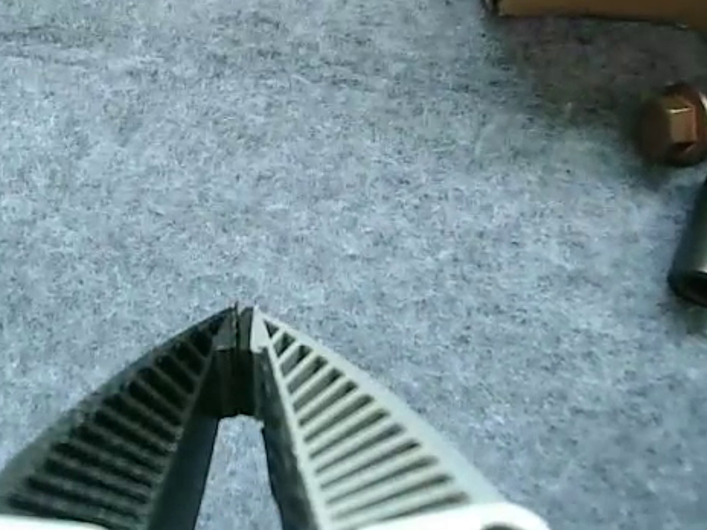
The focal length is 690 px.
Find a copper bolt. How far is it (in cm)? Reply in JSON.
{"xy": [684, 128], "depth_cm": 15.5}
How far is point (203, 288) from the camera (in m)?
0.16
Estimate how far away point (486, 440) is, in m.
0.15
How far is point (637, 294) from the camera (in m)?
0.16
